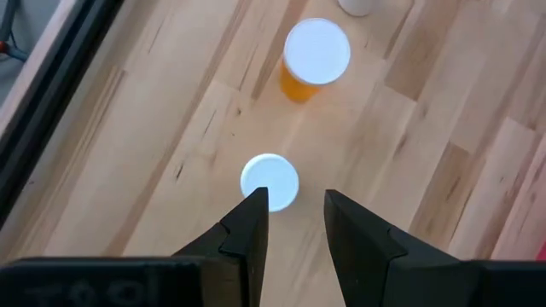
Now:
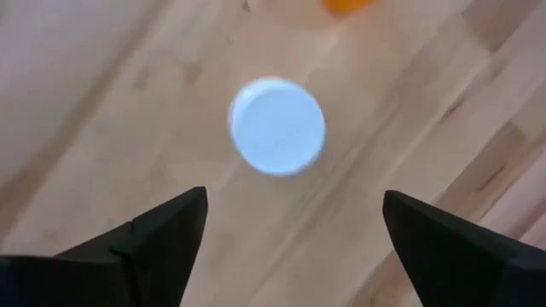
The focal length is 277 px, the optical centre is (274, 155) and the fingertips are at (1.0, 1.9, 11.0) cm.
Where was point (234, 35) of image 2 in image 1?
[234, 131]
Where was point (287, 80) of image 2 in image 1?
[272, 153]
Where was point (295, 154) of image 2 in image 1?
[283, 197]
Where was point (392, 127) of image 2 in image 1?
[360, 166]
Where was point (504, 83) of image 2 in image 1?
[433, 118]
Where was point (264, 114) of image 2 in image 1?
[258, 176]
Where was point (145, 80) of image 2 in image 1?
[181, 172]
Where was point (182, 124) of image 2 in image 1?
[210, 195]
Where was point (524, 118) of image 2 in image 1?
[460, 139]
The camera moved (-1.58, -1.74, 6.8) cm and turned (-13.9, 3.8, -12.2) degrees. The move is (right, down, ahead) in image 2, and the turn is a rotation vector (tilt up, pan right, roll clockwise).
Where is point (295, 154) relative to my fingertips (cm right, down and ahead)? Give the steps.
In image 1: (283, 197)
Lens distortion: small
Corrected for the turn = (283, 197) rotated by (13.9, -3.8, 12.2) degrees = (263, 129)
Parallax in x = 263 − 295 = -32 px
Pixels from centre = 263 − 274 = -11 px
Depth = (focal length × move right − pixels from centre × move ahead) ÷ parallax = (277 × (-1.58) − (-11) × 6.8) ÷ (-32) = (-437.66 − (-74.8)) ÷ (-32) = -362.86 ÷ (-32) = 11.3 cm
Right of the camera = (x − centre x) × depth ÷ focal length = (295 − 274) × 11.3 ÷ 277 = 0.9 cm
Down from the camera = (y − centre y) × depth ÷ focal length = (154 − 155) × 11.3 ÷ 277 = 0.0 cm
Offset = (right, down, depth) − fingertips = (0.9, 0.0, 11.3) − (1.0, 1.9, 11.0) = (-0.1, -1.9, 0.3) cm
Is that point where the fingertips would close? maybe
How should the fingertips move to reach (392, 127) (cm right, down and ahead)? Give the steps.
In image 1: (360, 166)
Lens distortion: small
Corrected for the turn = (360, 166) rotated by (13.9, -3.8, 12.2) degrees = (344, 115)
Parallax in x = 344 − 392 = -48 px
Pixels from centre = 344 − 274 = 70 px
Depth = (focal length × move right − pixels from centre × move ahead) ÷ parallax = (277 × (-1.58) − 70 × 6.8) ÷ (-48) = (-437.66 − 476) ÷ (-48) = -913.66 ÷ (-48) = 19.0 cm
Right of the camera = (x − centre x) × depth ÷ focal length = (392 − 274) × 19.0 ÷ 277 = 8.1 cm
Down from the camera = (y − centre y) × depth ÷ focal length = (127 − 155) × 19.0 ÷ 277 = -1.9 cm
Offset = (right, down, depth) − fingertips = (8.1, -1.9, 19.0) − (1.0, 1.9, 11.0) = (7.1, -3.8, 8.0) cm
Is that point where the fingertips would close? no
